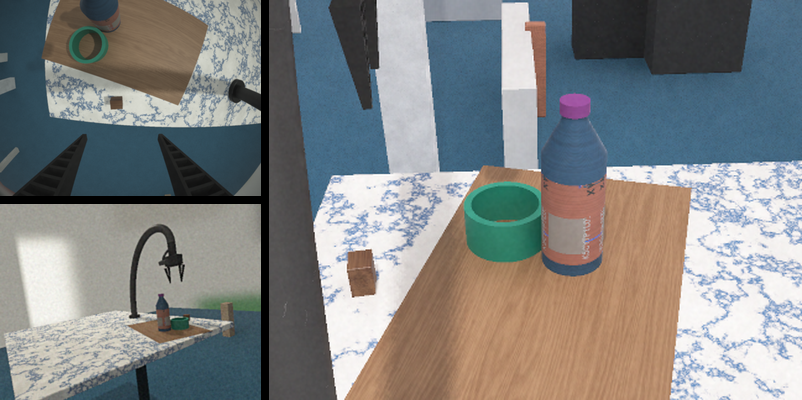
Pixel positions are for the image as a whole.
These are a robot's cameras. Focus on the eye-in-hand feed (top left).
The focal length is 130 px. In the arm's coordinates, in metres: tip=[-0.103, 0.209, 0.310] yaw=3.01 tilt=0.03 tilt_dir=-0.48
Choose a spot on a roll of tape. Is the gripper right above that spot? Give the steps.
Roll of tape: at (77, 39)
Going straight down, the gripper lands at: (124, 86)
Error right in the picture ≈ -0.124 m
Error up in the picture ≈ 0.134 m
Picture right, in the arm's axes = (cos(yaw), sin(yaw)) = (cos(3.01), sin(3.01)) = (-0.991, 0.131)
Picture up, in the arm's axes = (-sin(yaw), cos(yaw)) = (-0.131, -0.991)
Move = error right × picture right + error up × picture up = -0.124 × (-0.991, 0.131) + 0.134 × (-0.131, -0.991) = (0.105, -0.149) m
Target = tip + move = (-0.103, 0.209) + (0.105, -0.149) = (0.002, 0.060) m
Distance to move = √(0.105² + (-0.149)²) = 0.182 m
Lined up (within 0.02 m)? 0.182 ≥ 0.02, so no
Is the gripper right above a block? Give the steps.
Block: at (116, 103)
Going straight down, the gripper lands at: (124, 86)
Error right in the picture ≈ -0.021 m
Error up in the picture ≈ -0.034 m
Picture right, in the arm's axes = (cos(yaw), sin(yaw)) = (cos(3.01), sin(3.01)) = (-0.991, 0.131)
Picture up, in the arm's axes = (-sin(yaw), cos(yaw)) = (-0.131, -0.991)
Move = error right × picture right + error up × picture up = -0.021 × (-0.991, 0.131) + (-0.034) × (-0.131, -0.991) = (0.025, 0.031) m
Target = tip + move = (-0.103, 0.209) + (0.025, 0.031) = (-0.078, 0.240) m
Distance to move = √(0.025² + 0.031²) = 0.040 m
Lined up (within 0.02 m)? 0.040 ≥ 0.02, so no
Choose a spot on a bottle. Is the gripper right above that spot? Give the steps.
Bottle: at (102, 13)
Going straight down, the gripper lands at: (124, 86)
Error right in the picture ≈ -0.035 m
Error up in the picture ≈ 0.156 m
Picture right, in the arm's axes = (cos(yaw), sin(yaw)) = (cos(3.01), sin(3.01)) = (-0.991, 0.131)
Picture up, in the arm's axes = (-sin(yaw), cos(yaw)) = (-0.131, -0.991)
Move = error right × picture right + error up × picture up = -0.035 × (-0.991, 0.131) + 0.156 × (-0.131, -0.991) = (0.014, -0.159) m
Target = tip + move = (-0.103, 0.209) + (0.014, -0.159) = (-0.089, 0.050) m
Distance to move = √(0.014² + (-0.159)²) = 0.160 m
Lined up (within 0.02 m)? 0.160 ≥ 0.02, so no
